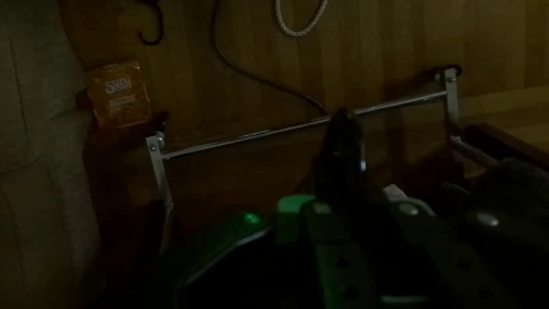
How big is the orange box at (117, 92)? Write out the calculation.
Actual size ≈ 15.2 cm
Edges: (110, 65), (126, 126)
Size in the image = √((126 - 110)² + (126 - 65)²) = 63 px
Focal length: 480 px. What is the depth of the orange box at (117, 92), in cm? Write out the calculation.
Distance = focal length · actual size / size in the image = 480 · 15.2 / 63 = 115.8 cm
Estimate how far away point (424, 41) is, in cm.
122.5
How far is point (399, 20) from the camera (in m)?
1.204
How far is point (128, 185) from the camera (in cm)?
124.6
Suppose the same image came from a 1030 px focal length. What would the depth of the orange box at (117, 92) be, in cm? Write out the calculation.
Distance = focal length · actual size / size in the image = 1030 · 15.2 / 63 = 248.5 cm
